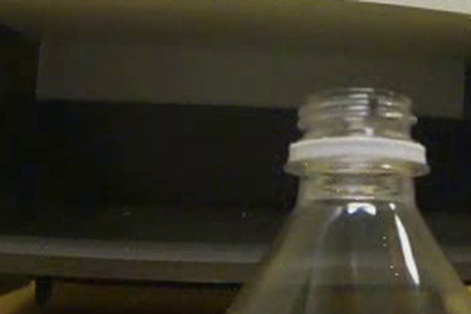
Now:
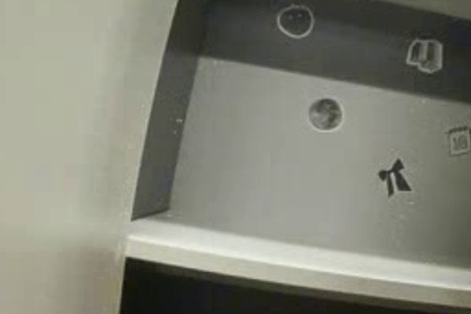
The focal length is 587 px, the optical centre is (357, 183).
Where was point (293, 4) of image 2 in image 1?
out of view
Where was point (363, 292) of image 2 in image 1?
out of view
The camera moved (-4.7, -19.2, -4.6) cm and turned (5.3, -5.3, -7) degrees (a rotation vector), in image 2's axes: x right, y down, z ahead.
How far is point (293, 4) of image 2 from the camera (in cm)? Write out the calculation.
In image 1: out of view, so can't triangulate
Depth by eye ≈ 64.1 cm
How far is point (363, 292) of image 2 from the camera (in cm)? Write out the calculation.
In image 1: out of view, so can't triangulate
Depth by eye ≈ 38.9 cm
